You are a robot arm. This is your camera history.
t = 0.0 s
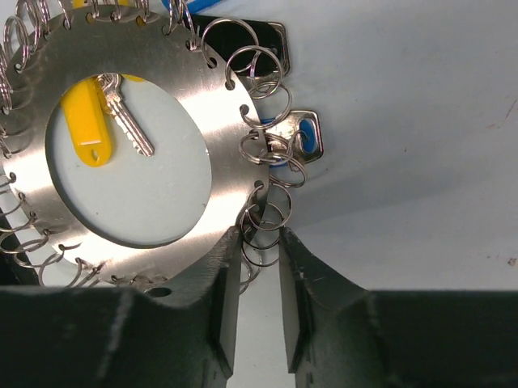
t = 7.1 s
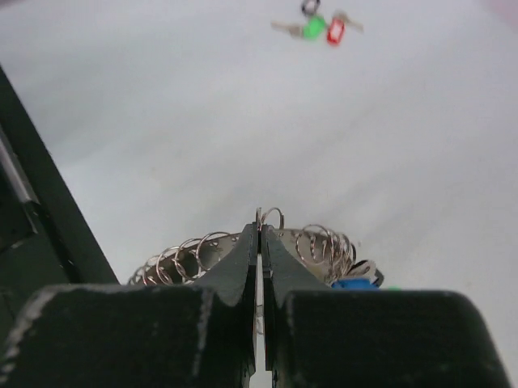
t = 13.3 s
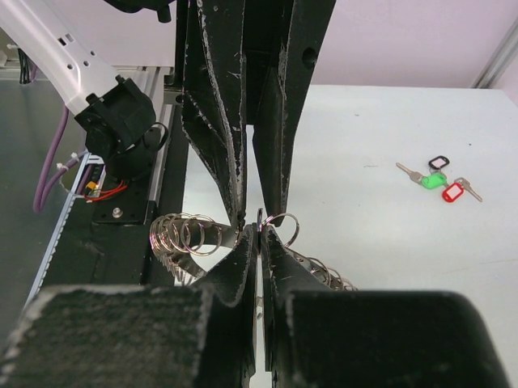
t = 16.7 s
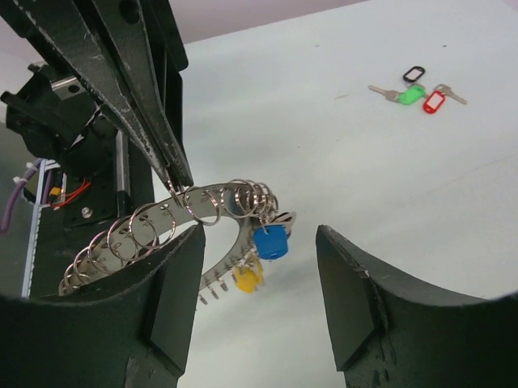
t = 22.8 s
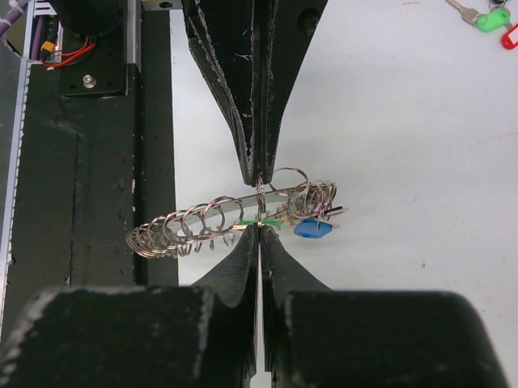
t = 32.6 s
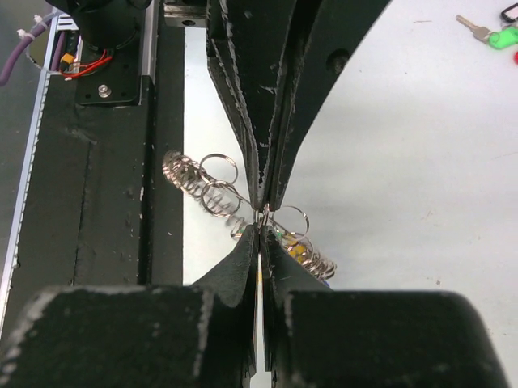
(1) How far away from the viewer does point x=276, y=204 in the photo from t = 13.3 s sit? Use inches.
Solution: 6.1
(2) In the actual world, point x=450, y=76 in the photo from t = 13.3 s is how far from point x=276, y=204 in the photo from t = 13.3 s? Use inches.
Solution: 31.3
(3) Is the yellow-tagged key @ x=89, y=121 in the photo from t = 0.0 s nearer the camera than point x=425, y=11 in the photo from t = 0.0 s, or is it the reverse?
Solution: point x=425, y=11 in the photo from t = 0.0 s
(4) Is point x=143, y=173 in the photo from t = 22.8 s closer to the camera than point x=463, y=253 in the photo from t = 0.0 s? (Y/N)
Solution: N
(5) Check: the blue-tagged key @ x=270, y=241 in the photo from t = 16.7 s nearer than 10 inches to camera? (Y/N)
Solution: Y
